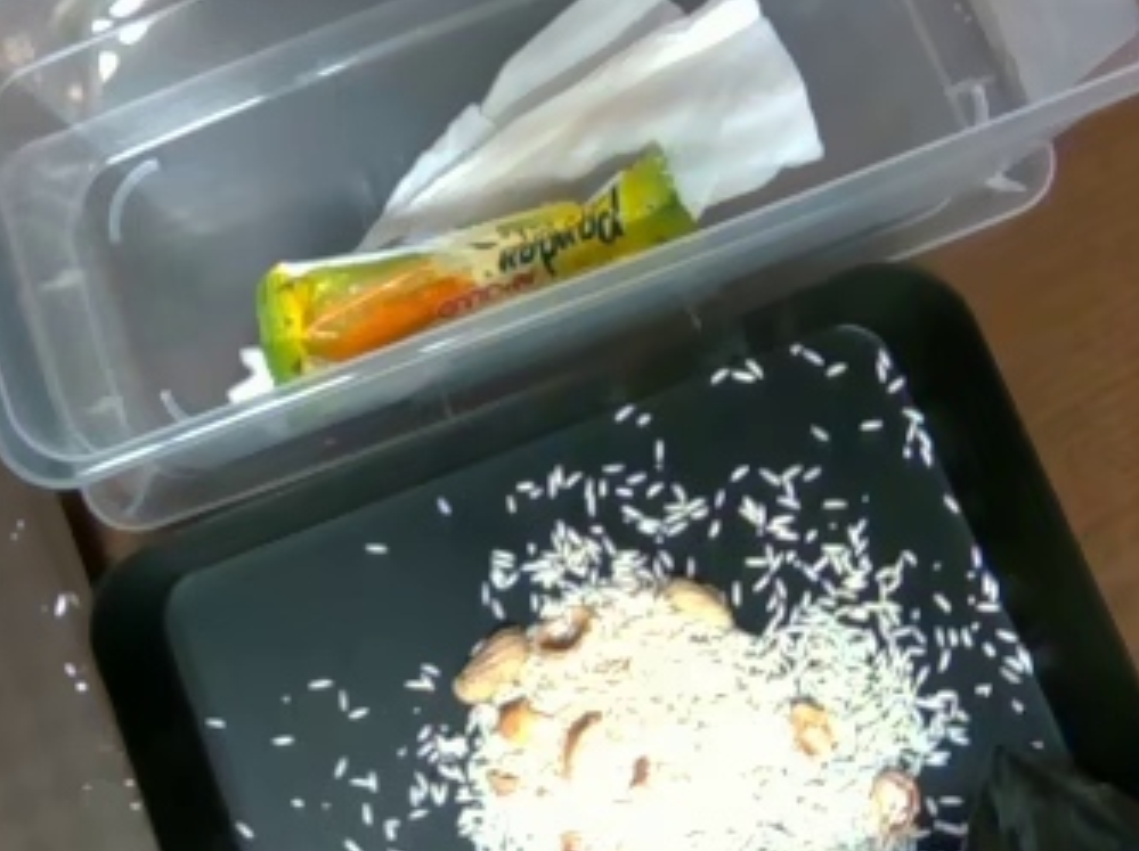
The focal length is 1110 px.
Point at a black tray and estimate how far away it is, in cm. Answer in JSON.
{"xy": [268, 603], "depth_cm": 35.6}
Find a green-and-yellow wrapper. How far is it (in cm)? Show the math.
Position in the image: (354, 302)
Opposite edges: (260, 330), (676, 192)
Size in the image = sqrt((676 - 260)**2 + (330 - 192)**2) = 438 px
True size ~ 13.2 cm
Depth = focal length * true size / size in the image = 1110 * 13.2 / 438 = 33.5 cm
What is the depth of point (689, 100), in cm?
33.8
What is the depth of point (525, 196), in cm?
33.9
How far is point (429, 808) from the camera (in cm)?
34.1
